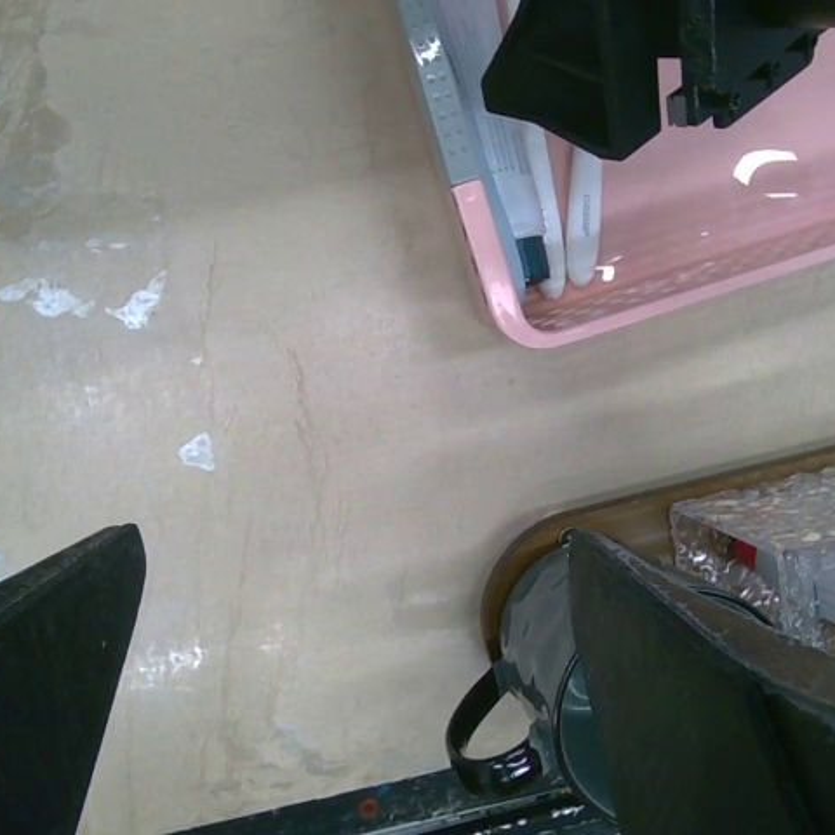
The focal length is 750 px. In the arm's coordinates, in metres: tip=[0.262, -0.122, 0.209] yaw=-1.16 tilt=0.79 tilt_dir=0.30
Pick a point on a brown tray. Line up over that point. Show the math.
Brown tray: at (628, 517)
Spot straight below the gripper: (325, 447)
Error right in the picture ≈ 0.138 m
Error up in the picture ≈ -0.031 m
Picture right, in the arm's axes = (cos(yaw), sin(yaw)) = (cos(-1.16), sin(-1.16)) = (0.399, -0.917)
Picture up, in the arm's axes = (-sin(yaw), cos(yaw)) = (0.917, 0.399)
Move = error right * picture right + error up * picture up = 0.138 * (0.399, -0.917) + (-0.031) * (0.917, 0.399) = (0.027, -0.139) m
New position = tip + move = (0.262, -0.122) + (0.027, -0.139) = (0.289, -0.261) m
Distance to move = sqrt(0.027^2 + (-0.139)^2) = 0.142 m
Lined up already (within 0.02 m)? 0.142 >= 0.02, so no
